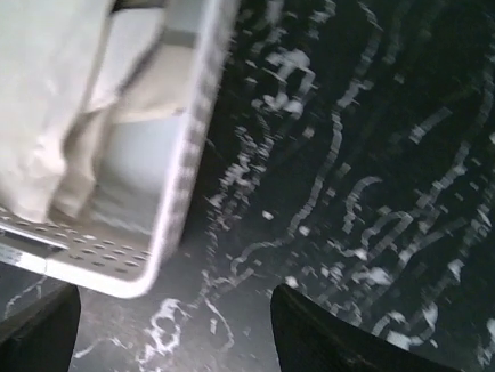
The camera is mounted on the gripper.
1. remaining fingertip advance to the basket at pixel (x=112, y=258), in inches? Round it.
The basket at pixel (x=112, y=258) is 4 in ahead.
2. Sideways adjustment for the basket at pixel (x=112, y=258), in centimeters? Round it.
Roughly 4 cm left for the basket at pixel (x=112, y=258).
